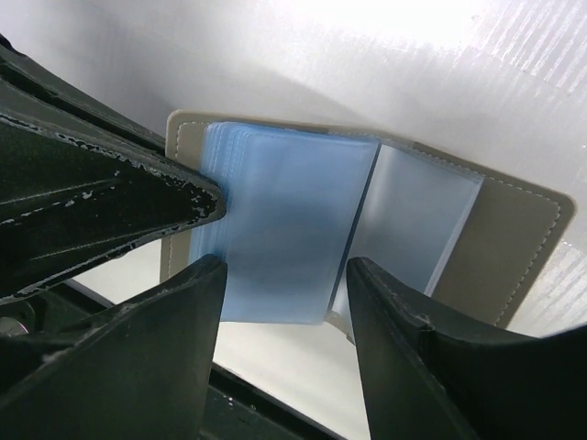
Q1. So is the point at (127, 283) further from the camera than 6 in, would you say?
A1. Yes

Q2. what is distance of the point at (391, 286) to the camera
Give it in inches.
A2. Looks like 4.2 in.

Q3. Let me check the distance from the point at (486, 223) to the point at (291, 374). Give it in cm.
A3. Roughly 14.2 cm in a straight line.

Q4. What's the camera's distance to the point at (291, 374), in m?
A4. Around 0.213 m.

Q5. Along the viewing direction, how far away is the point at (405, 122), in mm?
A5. It's roughly 147 mm from the lens.

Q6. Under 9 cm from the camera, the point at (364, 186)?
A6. No

